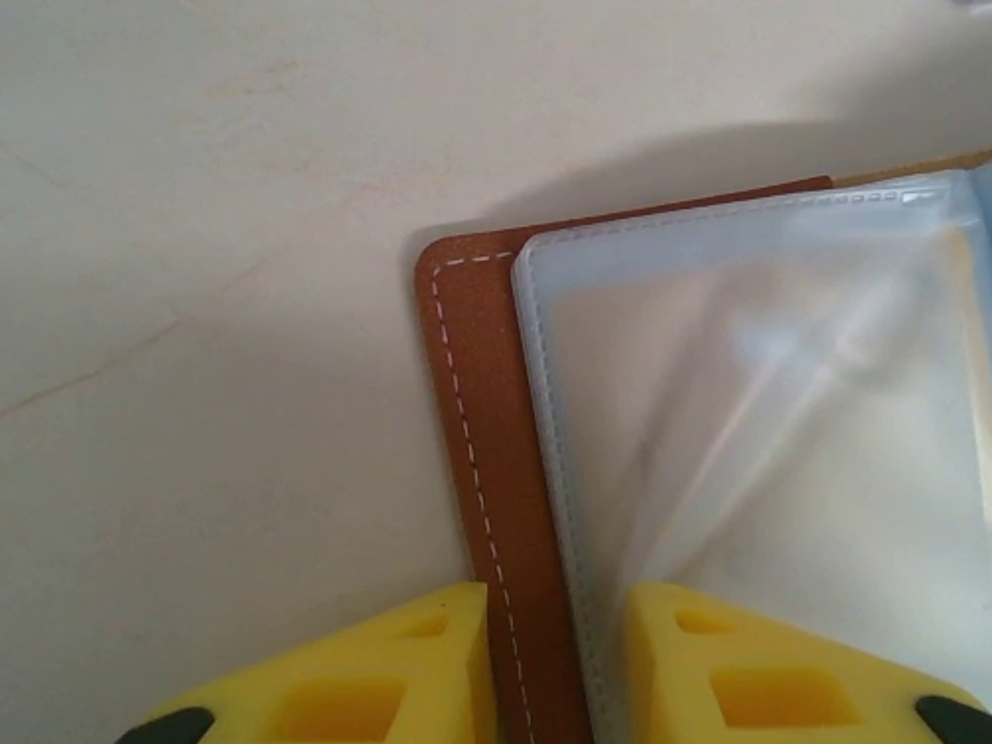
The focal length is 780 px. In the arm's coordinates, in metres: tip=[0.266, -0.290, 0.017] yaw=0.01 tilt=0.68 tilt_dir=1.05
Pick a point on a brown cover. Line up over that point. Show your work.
Brown cover: at (480, 435)
Spot straight below the gripper: (562, 623)
Gap right in the picture ~ -0.010 m
Gap up in the picture ~ 0.022 m
Picture right, in the arm's axes = (cos(yaw), sin(yaw)) = (cos(0.01), sin(0.01)) = (1.000, 0.010)
Picture up, in the arm's axes = (-sin(yaw), cos(yaw)) = (-0.010, 1.000)
Move = gap right * picture right + gap up * picture up = -0.010 * (1.000, 0.010) + 0.022 * (-0.010, 1.000) = (-0.010, 0.022) m
Goal = tip + move = (0.266, -0.290) + (-0.010, 0.022) = (0.256, -0.268) m
Length of the move = sqrt((-0.010)**2 + 0.022**2) = 0.024 m
Lined up before moving (within 0.02 m)? 0.024 >= 0.02, so no
